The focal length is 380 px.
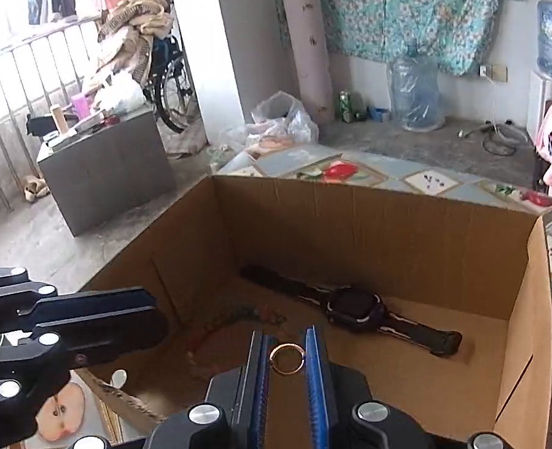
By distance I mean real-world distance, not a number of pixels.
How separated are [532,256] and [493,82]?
198.3 centimetres

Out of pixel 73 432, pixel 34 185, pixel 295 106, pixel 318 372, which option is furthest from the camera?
pixel 34 185

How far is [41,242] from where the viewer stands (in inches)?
63.62

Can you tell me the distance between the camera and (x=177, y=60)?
6.846 ft

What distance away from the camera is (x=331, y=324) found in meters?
0.33

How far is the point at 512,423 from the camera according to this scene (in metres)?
0.16

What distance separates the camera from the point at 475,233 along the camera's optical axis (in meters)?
0.26

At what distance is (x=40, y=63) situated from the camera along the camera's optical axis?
82.05 inches

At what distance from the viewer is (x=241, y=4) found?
1.73 metres

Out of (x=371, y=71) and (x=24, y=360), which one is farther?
(x=371, y=71)

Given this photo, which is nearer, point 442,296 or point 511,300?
point 511,300

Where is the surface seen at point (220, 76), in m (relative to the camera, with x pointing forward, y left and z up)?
(1.840, 0.286, 0.766)

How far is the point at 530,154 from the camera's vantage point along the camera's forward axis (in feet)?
4.97

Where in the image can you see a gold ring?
(287,358)

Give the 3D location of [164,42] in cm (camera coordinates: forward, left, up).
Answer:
(197.1, 65.5, 107.5)

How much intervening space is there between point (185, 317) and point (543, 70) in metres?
1.97

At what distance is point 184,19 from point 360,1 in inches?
37.65

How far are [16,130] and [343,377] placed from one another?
2738mm
